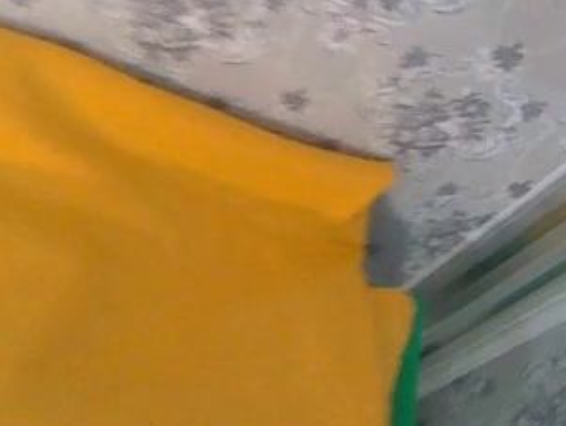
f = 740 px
The 3D distance between point (137, 29) and point (368, 301) comes to 15.3 centimeters.
Point (184, 141) is at a depth of 30.4 centimeters.
In camera coordinates, point (313, 301) has a depth of 31.4 centimeters.
Relative to the camera, point (368, 301) sits at a depth of 33.1 centimeters.
The estimated depth of point (159, 362) from the camera is 27.2 centimeters.
The depth at point (137, 29) is 27.9 centimeters.
From the look of it, point (63, 167) is 28.9 centimeters from the camera.
Point (184, 141) and point (63, 167) are 4.9 centimeters apart.
